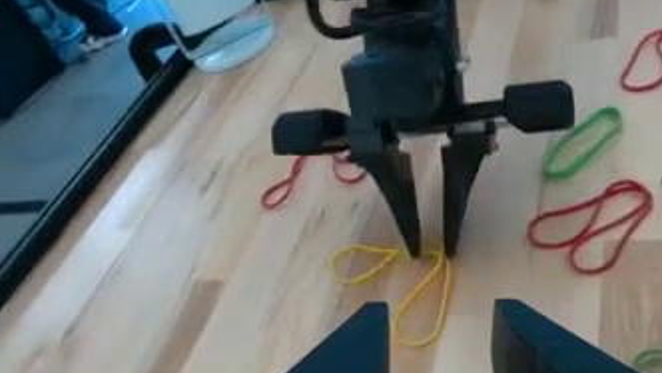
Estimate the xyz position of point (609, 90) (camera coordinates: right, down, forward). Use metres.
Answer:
(0.211, -0.073, 0.475)

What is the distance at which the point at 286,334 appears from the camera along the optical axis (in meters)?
0.424

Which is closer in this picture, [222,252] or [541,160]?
[541,160]

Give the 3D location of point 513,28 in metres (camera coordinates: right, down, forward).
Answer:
(0.169, -0.145, 0.591)

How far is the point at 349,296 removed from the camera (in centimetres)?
42.5

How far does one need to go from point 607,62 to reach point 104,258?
449 millimetres

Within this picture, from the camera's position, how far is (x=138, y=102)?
2.462ft

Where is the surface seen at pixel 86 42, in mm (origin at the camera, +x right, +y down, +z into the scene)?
(-1329, -783, 3703)

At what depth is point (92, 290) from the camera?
1.784 feet

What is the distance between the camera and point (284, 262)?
0.477m

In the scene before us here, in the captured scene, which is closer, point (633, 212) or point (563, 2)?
point (633, 212)

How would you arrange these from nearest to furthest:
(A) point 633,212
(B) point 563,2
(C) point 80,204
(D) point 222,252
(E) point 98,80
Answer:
(A) point 633,212
(D) point 222,252
(B) point 563,2
(C) point 80,204
(E) point 98,80

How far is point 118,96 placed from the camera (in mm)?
3095

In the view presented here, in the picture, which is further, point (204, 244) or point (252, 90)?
point (252, 90)

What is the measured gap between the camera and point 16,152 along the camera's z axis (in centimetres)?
306.6

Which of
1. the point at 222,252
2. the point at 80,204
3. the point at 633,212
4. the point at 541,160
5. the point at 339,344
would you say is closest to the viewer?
the point at 339,344

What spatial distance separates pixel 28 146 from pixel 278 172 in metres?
2.842

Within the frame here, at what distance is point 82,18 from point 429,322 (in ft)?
12.139

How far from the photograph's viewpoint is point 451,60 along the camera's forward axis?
1.251 feet

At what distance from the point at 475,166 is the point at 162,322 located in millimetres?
256

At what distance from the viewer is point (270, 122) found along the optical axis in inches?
25.10

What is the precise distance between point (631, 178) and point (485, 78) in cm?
18.2

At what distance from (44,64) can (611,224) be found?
12.041ft
